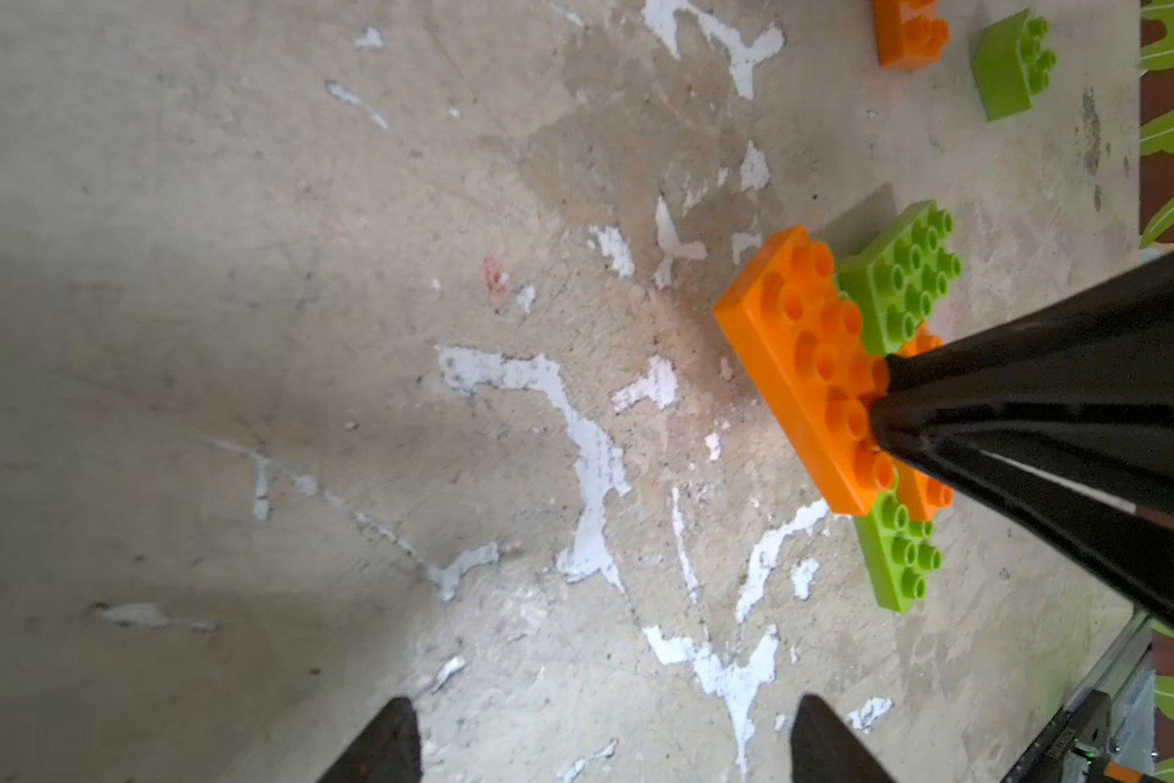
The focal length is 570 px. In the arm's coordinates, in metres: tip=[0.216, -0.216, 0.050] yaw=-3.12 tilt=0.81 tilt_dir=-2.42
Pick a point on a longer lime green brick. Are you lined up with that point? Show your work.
Longer lime green brick: pixel (904, 271)
Spot straight below the gripper: (498, 652)
Offset right in the picture ≈ 0.131 m
Offset up in the picture ≈ 0.093 m
Picture right, in the arm's axes = (cos(yaw), sin(yaw)) = (cos(-3.12), sin(-3.12)) = (-1.000, -0.022)
Picture up, in the arm's axes = (-sin(yaw), cos(yaw)) = (0.022, -1.000)
Move = offset right · picture right + offset up · picture up = 0.131 · (-1.000, -0.022) + 0.093 · (0.022, -1.000) = (-0.129, -0.096) m
Target = tip + move = (0.216, -0.216) + (-0.129, -0.096) = (0.087, -0.312) m
Distance to move = √((-0.129)² + (-0.096)²) = 0.161 m
Lined up (within 0.02 m)? 0.161 ≥ 0.02, so no
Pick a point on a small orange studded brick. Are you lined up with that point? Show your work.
Small orange studded brick: pixel (791, 328)
Spot straight below the gripper: (498, 652)
Offset right in the picture ≈ 0.053 m
Offset up in the picture ≈ 0.068 m
Picture right, in the arm's axes = (cos(yaw), sin(yaw)) = (cos(-3.12), sin(-3.12)) = (-1.000, -0.022)
Picture up, in the arm's axes = (-sin(yaw), cos(yaw)) = (0.022, -1.000)
Move = offset right · picture right + offset up · picture up = 0.053 · (-1.000, -0.022) + 0.068 · (0.022, -1.000) = (-0.052, -0.069) m
Target = tip + move = (0.216, -0.216) + (-0.052, -0.069) = (0.164, -0.285) m
Distance to move = √((-0.052)² + (-0.069)²) = 0.086 m
Lined up (within 0.02 m)? 0.086 ≥ 0.02, so no
